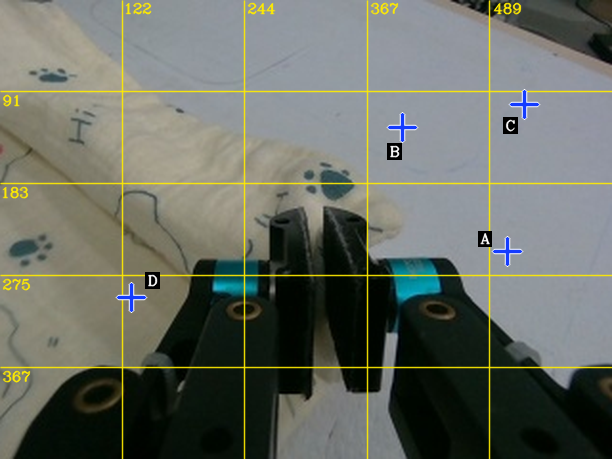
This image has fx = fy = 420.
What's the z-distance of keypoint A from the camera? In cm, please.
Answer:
About 19.9 cm.
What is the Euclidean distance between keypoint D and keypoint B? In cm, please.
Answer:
About 17.5 cm.
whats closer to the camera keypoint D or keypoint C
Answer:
Keypoint D.
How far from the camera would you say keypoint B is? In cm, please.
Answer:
About 24.6 cm.
